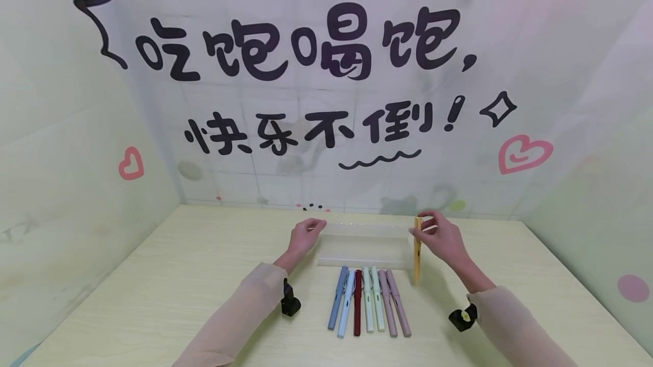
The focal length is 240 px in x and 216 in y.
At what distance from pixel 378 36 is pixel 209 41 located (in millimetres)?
307

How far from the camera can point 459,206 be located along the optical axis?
2.262 feet

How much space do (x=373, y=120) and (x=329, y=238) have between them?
0.333 metres

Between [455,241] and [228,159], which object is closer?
[455,241]

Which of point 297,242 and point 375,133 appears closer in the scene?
point 297,242

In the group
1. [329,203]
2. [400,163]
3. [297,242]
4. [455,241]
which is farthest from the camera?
[329,203]

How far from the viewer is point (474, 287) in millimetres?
377

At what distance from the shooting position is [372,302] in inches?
18.40

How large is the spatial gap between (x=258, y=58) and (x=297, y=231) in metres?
0.381

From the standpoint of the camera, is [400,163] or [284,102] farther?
[400,163]

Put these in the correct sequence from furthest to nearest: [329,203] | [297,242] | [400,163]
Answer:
[329,203]
[400,163]
[297,242]

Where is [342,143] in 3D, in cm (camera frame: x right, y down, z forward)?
(1.8, -9.9, 57.7)

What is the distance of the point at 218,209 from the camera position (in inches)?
28.01

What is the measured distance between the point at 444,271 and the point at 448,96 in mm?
419

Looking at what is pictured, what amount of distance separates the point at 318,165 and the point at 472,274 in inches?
15.95

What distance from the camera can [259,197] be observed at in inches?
27.31

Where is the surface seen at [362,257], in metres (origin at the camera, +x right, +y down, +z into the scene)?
(0.062, 0.194, 0.563)

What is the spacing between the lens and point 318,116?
53.5 cm

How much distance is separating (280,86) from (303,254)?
37.4 centimetres

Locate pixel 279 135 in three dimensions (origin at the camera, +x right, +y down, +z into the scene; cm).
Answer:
(-12.9, -11.6, 56.2)

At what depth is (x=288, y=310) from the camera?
1.386 feet

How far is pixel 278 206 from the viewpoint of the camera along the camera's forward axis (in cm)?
71.8

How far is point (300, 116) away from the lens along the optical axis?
53.2 centimetres
